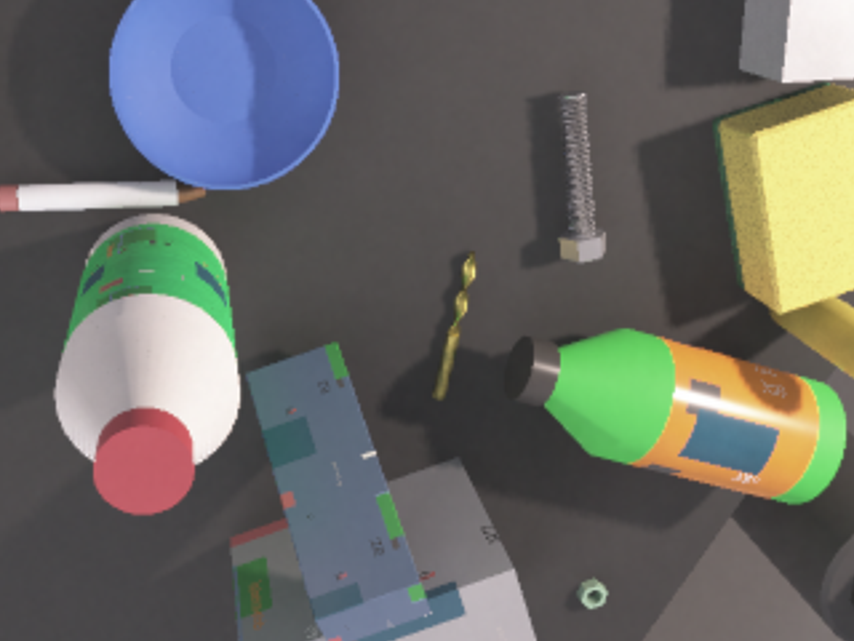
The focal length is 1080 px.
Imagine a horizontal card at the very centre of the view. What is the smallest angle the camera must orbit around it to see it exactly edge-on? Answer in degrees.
65
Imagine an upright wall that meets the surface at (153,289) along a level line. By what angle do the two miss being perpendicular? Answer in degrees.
90
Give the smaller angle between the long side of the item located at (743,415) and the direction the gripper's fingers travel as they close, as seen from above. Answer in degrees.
18
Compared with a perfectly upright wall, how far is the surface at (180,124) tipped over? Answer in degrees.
61
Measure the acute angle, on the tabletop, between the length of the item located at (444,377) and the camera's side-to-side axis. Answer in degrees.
78
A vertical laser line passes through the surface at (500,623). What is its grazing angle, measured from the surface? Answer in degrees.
90
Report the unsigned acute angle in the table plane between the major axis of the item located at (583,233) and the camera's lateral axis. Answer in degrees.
83
